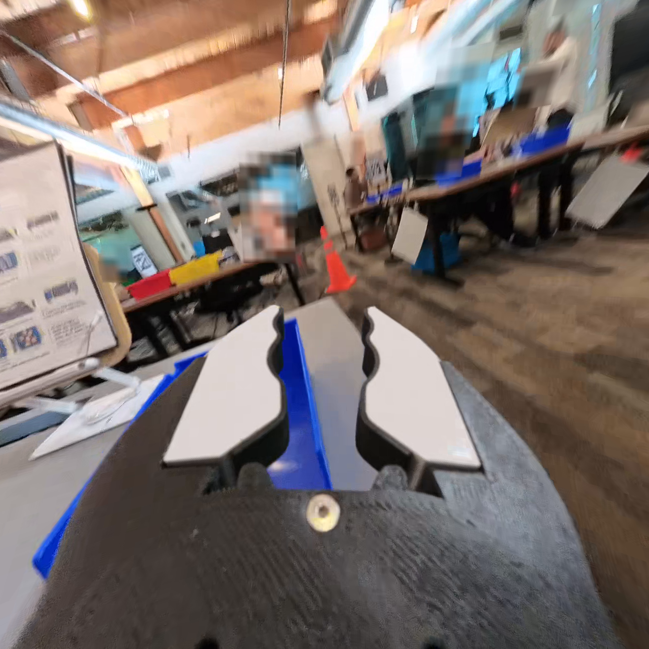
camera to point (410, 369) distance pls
The camera is 0.091 m from point (410, 369).
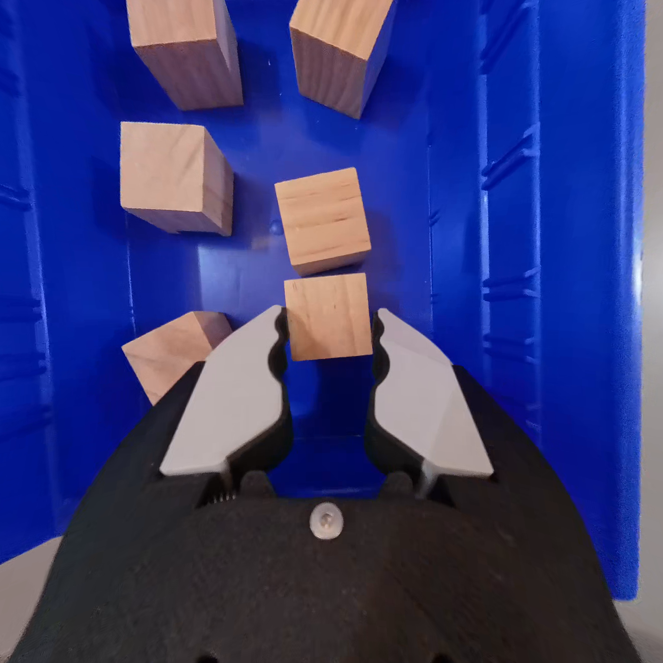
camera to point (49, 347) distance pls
The camera is 0.123 m from point (49, 347).
